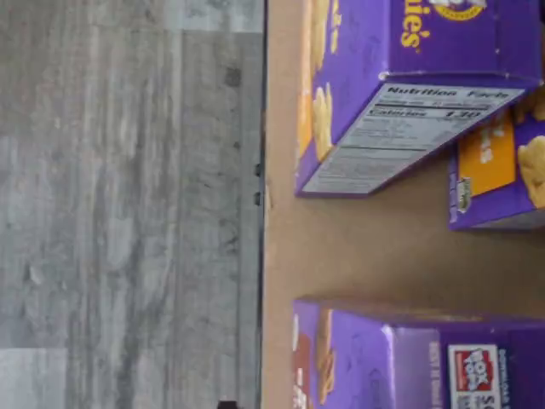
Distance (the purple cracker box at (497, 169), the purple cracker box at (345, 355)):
15.8 centimeters
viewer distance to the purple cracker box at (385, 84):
14.5 centimeters
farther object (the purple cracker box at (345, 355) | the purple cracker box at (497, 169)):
the purple cracker box at (497, 169)
